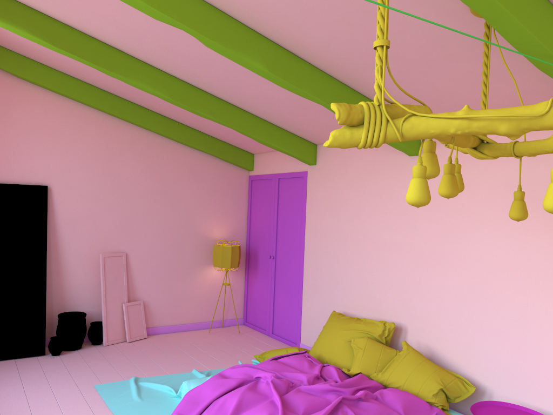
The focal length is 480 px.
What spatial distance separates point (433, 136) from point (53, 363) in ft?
18.5

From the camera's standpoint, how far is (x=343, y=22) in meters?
3.56

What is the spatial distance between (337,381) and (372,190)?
2280mm

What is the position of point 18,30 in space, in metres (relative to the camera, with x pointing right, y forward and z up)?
(-2.52, 4.69, 1.79)

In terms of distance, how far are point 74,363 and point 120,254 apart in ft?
5.49

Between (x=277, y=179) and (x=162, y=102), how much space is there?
207 centimetres

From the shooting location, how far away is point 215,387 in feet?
14.3

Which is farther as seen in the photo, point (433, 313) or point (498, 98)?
point (433, 313)

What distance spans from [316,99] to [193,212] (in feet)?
12.7

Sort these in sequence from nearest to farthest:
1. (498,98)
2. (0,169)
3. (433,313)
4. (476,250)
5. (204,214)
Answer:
(498,98)
(476,250)
(433,313)
(0,169)
(204,214)

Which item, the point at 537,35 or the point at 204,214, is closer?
the point at 537,35

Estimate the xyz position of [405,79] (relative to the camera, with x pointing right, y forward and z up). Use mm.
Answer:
(1118, 4156, 1161)

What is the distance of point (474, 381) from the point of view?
4538 millimetres

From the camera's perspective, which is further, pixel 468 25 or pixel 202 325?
pixel 202 325

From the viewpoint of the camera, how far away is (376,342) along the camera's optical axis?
5.07m

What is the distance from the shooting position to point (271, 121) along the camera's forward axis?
620 cm

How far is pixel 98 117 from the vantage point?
6.88 m

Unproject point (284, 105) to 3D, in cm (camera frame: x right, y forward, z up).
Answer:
(9, 553, 124)

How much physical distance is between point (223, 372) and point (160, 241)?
3.23 metres

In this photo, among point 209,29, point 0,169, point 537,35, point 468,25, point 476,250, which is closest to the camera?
point 537,35

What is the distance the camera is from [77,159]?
22.1ft

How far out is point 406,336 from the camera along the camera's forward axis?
5.25 m

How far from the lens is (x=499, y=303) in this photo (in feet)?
14.3
